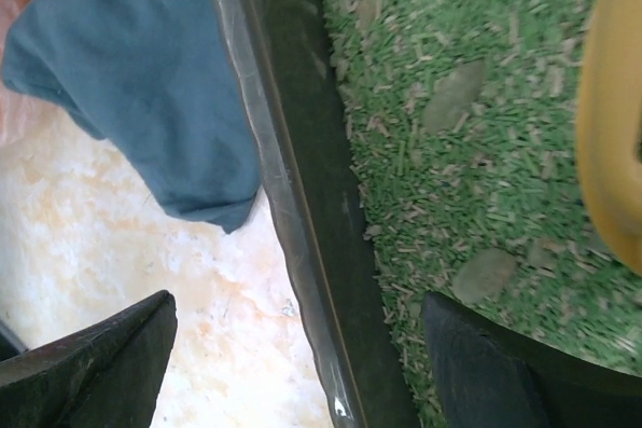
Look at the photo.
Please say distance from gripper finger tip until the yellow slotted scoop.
9.9 centimetres

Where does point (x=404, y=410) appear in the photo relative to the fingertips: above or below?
below

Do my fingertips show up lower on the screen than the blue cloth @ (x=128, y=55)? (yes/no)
yes

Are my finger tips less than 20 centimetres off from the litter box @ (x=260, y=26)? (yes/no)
yes

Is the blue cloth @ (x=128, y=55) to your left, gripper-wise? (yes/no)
yes

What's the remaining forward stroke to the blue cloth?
15.4 centimetres

